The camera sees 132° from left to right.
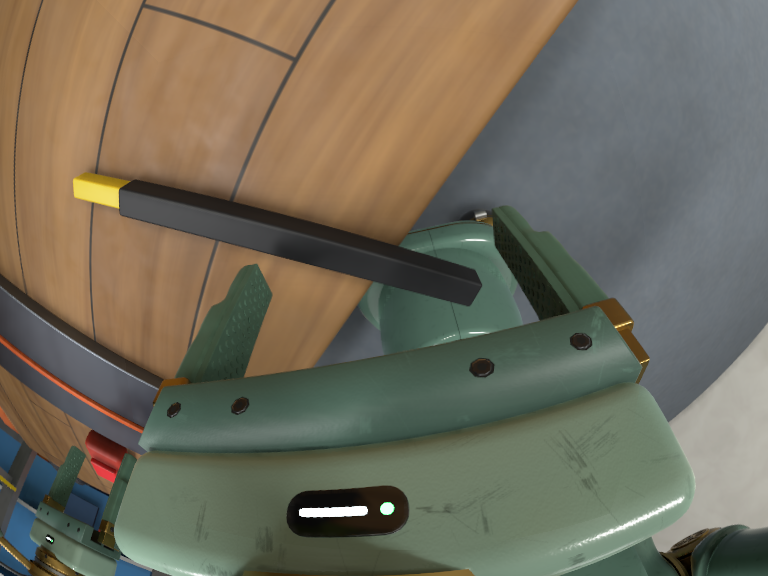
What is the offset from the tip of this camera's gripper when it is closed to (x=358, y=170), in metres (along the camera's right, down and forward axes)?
(-0.009, -0.044, 0.013)

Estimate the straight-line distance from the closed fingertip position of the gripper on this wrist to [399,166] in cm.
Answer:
5.0

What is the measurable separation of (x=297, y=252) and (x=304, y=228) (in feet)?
0.04

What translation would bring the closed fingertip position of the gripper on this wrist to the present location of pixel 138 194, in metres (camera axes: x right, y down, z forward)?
(-0.130, -0.035, -0.008)

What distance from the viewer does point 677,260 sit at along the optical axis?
1166 millimetres

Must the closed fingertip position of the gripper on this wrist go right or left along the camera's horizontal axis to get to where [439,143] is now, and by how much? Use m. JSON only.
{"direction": "right", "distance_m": 0.033}

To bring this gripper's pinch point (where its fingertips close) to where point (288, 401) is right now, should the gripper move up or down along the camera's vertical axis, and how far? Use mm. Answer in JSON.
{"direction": "down", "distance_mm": 39}

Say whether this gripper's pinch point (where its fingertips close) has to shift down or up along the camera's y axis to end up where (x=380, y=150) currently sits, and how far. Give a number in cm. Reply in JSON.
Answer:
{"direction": "up", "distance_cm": 5.3}

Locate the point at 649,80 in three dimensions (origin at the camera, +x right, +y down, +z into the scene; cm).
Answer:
(91.1, -71.2, 72.9)

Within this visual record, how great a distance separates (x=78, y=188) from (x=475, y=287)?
0.834ft

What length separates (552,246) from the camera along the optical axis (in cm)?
10.5

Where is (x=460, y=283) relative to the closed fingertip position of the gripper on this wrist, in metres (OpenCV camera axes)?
(0.048, 0.014, 0.035)

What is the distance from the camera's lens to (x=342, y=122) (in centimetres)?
15.0

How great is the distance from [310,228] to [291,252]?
0.02m

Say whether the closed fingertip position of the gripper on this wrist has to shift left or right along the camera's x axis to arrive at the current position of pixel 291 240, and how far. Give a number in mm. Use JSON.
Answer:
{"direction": "left", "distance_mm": 43}

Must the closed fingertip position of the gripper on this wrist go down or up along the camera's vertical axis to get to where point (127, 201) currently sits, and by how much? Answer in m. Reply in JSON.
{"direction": "up", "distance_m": 0.032}

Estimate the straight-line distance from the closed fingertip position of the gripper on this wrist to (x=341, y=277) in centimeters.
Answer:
5.6

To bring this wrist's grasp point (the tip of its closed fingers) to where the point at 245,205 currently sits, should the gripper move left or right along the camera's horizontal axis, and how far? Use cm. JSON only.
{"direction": "left", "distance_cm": 7.2}

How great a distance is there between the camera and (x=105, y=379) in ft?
0.80

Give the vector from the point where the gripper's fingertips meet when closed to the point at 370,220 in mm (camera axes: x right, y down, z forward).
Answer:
(-3, -21, 30)
